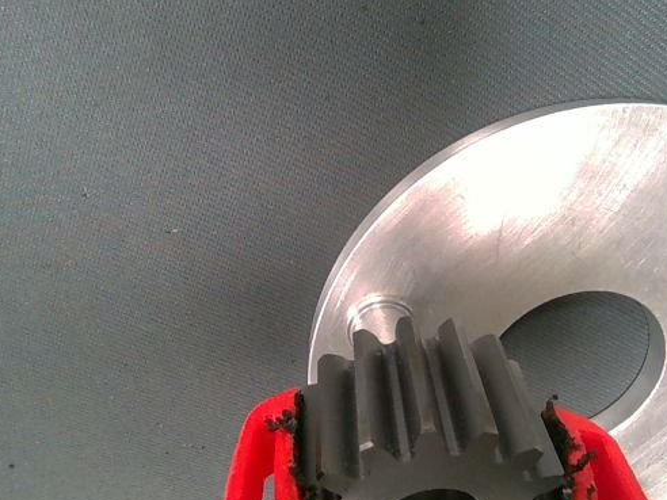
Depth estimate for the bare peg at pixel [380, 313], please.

121 mm

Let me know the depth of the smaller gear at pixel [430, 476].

73 mm

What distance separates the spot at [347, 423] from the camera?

79 mm

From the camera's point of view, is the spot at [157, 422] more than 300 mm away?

no

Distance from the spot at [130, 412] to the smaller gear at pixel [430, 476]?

102 mm

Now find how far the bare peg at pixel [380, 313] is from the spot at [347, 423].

44 mm

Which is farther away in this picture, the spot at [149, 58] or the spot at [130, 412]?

the spot at [130, 412]

